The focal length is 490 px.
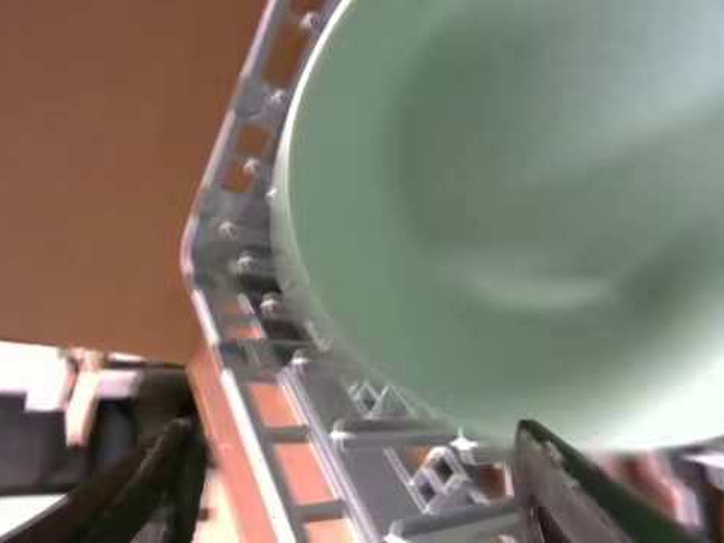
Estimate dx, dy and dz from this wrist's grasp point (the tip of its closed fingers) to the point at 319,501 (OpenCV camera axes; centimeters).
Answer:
(-2.0, 8.4, 15.5)

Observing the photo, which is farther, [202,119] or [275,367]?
[202,119]

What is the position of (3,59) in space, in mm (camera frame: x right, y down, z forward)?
(-313, -185, 421)

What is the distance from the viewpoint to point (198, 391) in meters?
0.619

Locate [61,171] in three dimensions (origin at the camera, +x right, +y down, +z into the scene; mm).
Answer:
(-301, -100, 483)

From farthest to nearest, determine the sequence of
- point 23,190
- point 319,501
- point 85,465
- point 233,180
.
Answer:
point 85,465
point 23,190
point 233,180
point 319,501

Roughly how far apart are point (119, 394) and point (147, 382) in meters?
0.139

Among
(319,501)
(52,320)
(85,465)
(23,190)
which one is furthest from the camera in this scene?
(85,465)

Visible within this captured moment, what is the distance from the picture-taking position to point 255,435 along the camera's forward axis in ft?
0.892

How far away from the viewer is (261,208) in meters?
0.417

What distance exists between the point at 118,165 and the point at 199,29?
15.9 cm

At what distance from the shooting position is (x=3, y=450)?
7.267ft

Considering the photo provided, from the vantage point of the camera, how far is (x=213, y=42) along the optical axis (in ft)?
1.563

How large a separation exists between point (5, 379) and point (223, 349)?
8.401 ft

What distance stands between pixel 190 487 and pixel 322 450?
0.202 m

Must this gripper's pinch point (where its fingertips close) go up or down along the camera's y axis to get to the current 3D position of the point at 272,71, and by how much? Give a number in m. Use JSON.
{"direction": "up", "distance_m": 0.189}

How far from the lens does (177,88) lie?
485 millimetres

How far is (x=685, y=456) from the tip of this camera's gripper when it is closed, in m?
0.155

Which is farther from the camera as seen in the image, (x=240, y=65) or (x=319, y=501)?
(x=240, y=65)

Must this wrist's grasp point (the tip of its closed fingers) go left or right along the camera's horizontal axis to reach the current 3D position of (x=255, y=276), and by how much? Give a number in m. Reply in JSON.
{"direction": "left", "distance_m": 0.091}

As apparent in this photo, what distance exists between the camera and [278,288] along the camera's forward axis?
1.381ft

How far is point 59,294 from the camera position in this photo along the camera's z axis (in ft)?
1.789

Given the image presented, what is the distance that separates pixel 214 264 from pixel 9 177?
237 millimetres

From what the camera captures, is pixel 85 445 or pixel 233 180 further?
pixel 85 445

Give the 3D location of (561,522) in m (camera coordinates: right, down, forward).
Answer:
(0.030, 0.038, 0.074)

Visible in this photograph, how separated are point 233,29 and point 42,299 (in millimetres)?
360

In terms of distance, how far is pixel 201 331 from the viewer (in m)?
0.644
